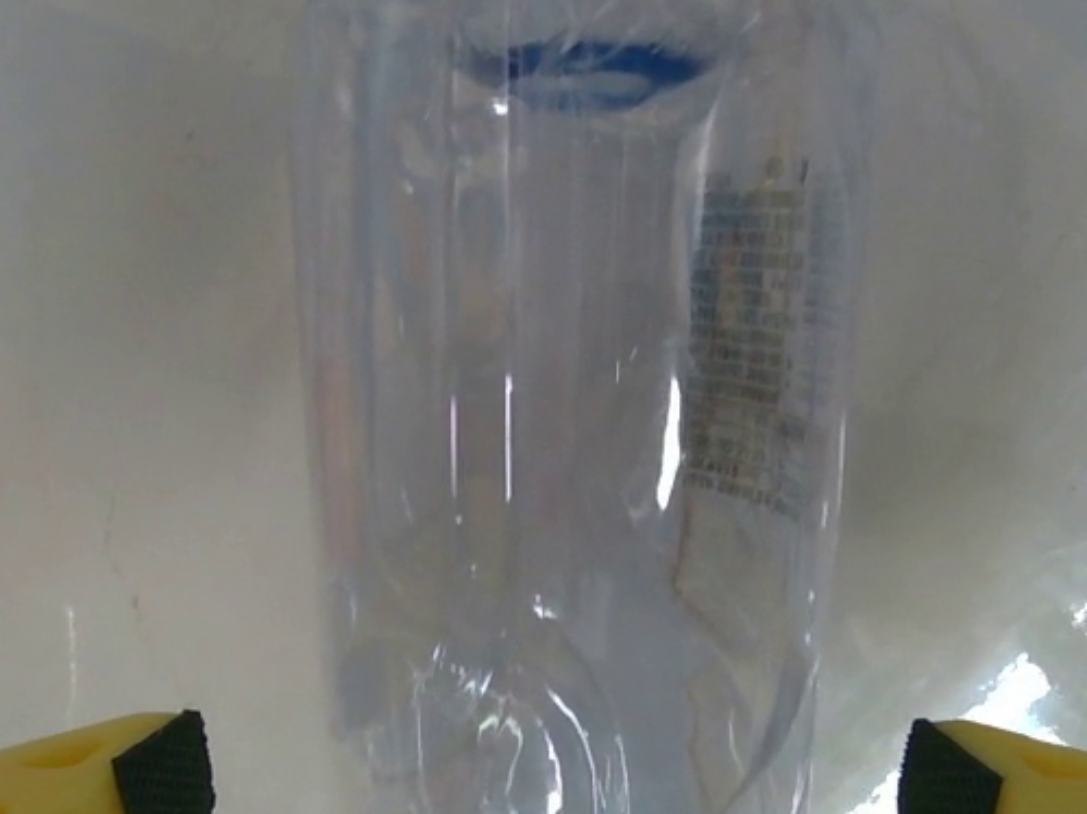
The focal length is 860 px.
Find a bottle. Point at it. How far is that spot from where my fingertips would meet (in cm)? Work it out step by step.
Where the fingertips would meet: pixel (557, 760), depth ≈ 9.4 cm
Bottle: pixel (580, 155), depth ≈ 11.1 cm
Ahead = object depth - fingertip depth = 11.1 - 9.4 = 1.7 cm
Right of the fingertips ≈ 0.3 cm
Down from the fingertips ≈ -7.2 cm
Distance = √(ahead² + right² + down²) = √(1.7² + 0.3² + (-7.2)²) = 7.4 cm
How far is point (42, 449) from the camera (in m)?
0.139
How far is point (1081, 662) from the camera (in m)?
0.113
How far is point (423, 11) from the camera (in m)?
0.111
